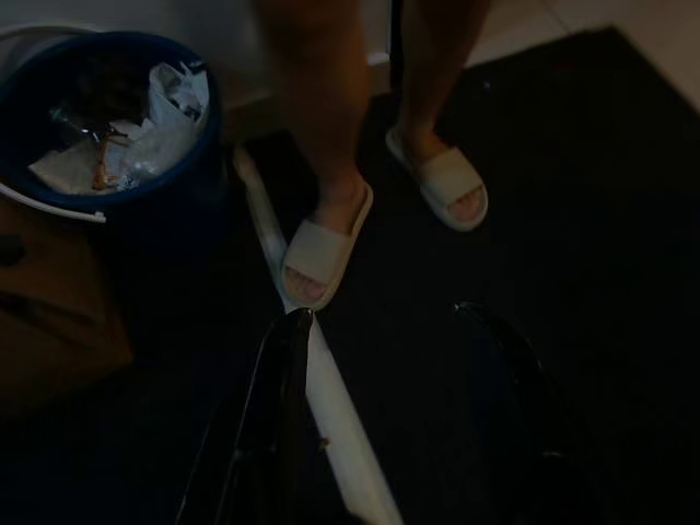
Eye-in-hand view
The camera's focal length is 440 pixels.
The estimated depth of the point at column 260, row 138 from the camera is 90 centimetres.
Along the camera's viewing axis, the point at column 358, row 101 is 53 centimetres out.
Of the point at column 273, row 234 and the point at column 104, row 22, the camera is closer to the point at column 104, row 22.
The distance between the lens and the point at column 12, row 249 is 49 centimetres.
